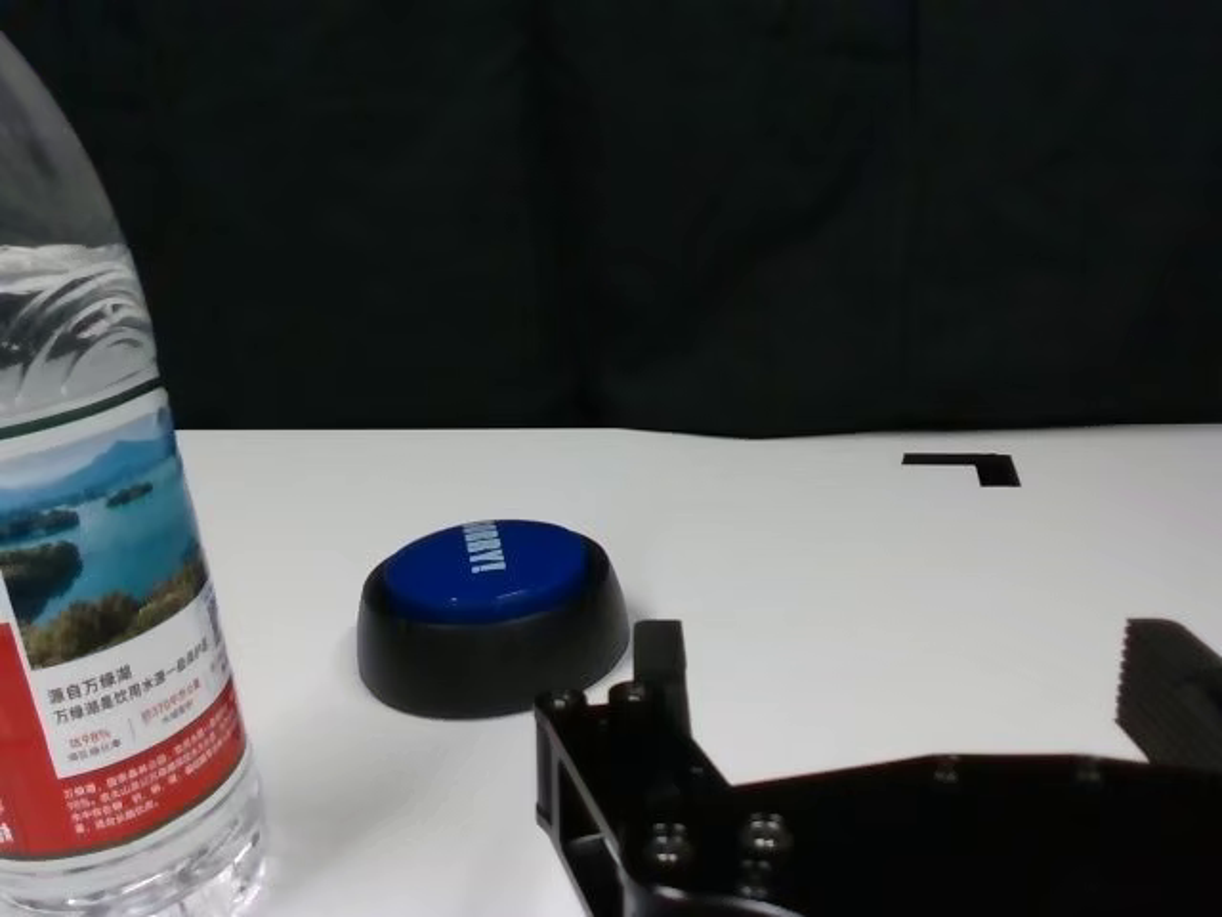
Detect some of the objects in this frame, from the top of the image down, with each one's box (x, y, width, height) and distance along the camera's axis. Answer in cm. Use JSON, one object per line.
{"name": "clear plastic water bottle", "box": [0, 36, 263, 881], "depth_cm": 23.8}
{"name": "blue push button", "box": [382, 520, 206, 105], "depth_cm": 35.1}

